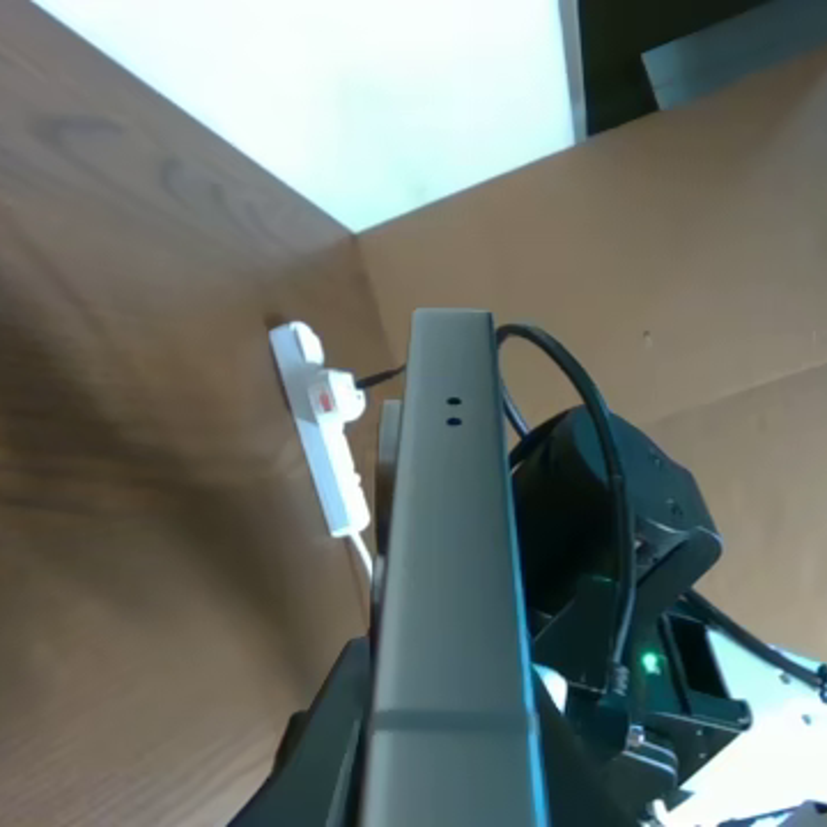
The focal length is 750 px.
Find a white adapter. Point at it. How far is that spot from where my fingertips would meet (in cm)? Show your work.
Where the fingertips would meet: pixel (450, 679), depth ~ 9.5 cm
White adapter: pixel (327, 400), depth ~ 69.4 cm
Forward = object depth - fingertip depth = 69.4 - 9.5 = 59.9 cm
Right of the fingertips ~ -12.0 cm
Down from the fingertips ~ -4.7 cm
Distance = sqrt(forward**2 + right**2 + down**2) = sqrt(59.9**2 + (-12.0)**2 + (-4.7)**2) = 61.3 cm
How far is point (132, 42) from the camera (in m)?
0.573
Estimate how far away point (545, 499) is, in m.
0.237
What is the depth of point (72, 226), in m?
0.465
